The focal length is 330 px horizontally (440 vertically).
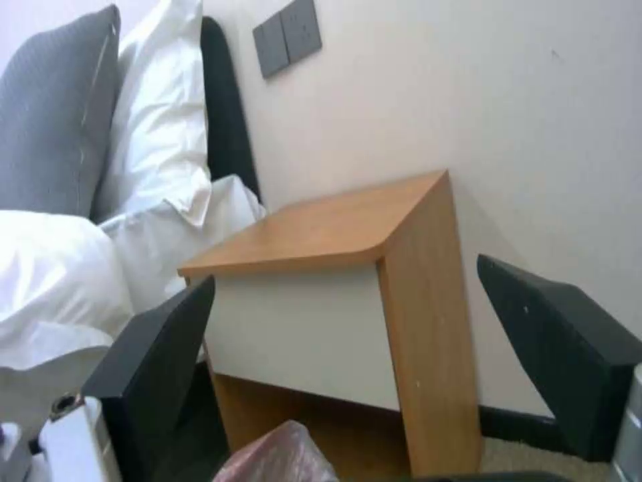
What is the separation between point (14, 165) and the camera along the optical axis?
1.984 ft

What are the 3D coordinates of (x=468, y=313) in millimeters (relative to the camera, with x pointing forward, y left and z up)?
(662, -301, -107)

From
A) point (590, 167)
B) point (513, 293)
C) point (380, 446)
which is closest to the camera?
point (513, 293)

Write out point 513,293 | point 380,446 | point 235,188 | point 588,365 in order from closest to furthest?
point 588,365, point 513,293, point 380,446, point 235,188

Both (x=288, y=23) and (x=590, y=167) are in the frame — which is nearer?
(x=590, y=167)

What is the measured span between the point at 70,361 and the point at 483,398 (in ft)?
2.448

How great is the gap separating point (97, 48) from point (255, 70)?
329 mm

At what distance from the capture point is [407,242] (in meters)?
0.415

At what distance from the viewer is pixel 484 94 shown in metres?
0.551

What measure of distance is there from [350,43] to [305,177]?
0.825 feet

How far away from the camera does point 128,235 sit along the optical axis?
59.5 centimetres

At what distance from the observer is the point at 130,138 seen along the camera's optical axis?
0.715m

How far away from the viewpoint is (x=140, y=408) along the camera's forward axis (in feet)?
0.263

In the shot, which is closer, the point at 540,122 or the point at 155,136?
the point at 540,122

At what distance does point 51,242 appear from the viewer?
442 millimetres

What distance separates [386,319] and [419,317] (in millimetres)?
80

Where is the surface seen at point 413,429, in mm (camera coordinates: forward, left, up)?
(400, -114, -172)

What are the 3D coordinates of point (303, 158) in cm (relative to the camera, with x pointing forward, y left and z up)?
(79.2, 4.3, 15.4)

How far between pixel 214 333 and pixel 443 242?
412 mm

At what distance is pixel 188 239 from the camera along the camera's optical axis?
27.05 inches

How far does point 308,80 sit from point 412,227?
421 millimetres

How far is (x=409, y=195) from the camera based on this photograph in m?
0.515

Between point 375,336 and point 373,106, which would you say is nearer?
point 375,336
